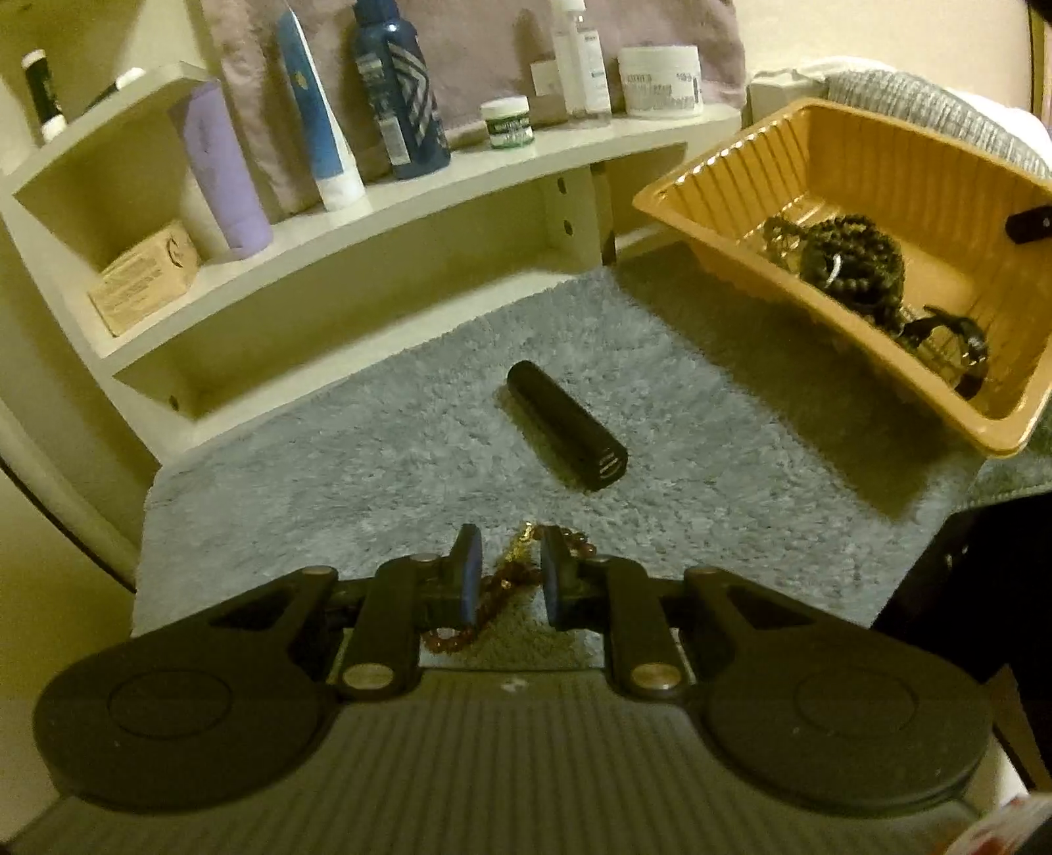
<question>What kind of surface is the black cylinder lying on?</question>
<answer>It is lying on a fluffy grey mat or rug.</answer>
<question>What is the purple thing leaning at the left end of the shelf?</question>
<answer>It looks like a purple squeeze tube or bottle.</answer>
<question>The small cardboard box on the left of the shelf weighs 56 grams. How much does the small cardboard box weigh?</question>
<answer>The small cardboard box weighs 56 grams.</answer>
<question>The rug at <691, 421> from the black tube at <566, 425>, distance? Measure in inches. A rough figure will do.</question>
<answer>My estimate is 2 inches.</answer>
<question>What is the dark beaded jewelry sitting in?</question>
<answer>An orange plastic tray</answer>
